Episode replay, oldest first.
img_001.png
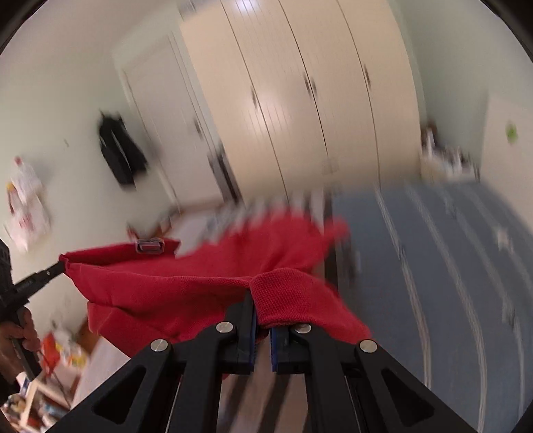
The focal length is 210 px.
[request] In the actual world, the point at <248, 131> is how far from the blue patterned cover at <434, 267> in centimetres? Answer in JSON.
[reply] {"estimate_cm": 134.9}
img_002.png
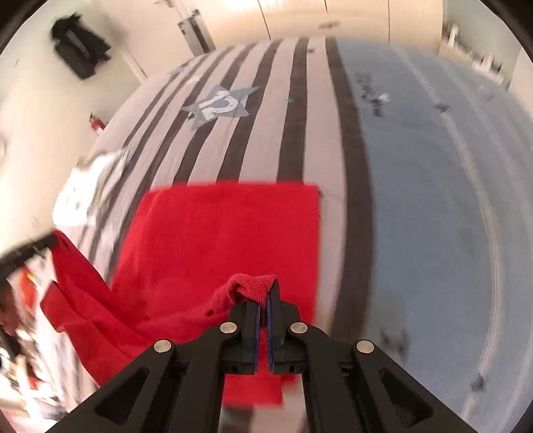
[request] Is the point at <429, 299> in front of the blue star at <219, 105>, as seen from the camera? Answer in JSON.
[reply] {"estimate": true}
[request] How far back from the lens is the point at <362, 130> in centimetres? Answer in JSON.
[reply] {"estimate_cm": 31.1}
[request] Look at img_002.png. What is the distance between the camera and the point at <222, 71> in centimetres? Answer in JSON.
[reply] {"estimate_cm": 53.2}
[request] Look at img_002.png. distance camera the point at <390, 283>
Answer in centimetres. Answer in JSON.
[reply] {"estimate_cm": 20.4}
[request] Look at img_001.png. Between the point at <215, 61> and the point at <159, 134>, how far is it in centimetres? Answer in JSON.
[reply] {"estimate_cm": 141.8}
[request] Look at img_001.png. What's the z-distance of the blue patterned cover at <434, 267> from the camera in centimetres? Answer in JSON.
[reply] {"estimate_cm": 48.2}
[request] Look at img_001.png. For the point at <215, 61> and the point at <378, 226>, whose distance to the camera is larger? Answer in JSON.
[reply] {"estimate": "point at <215, 61>"}
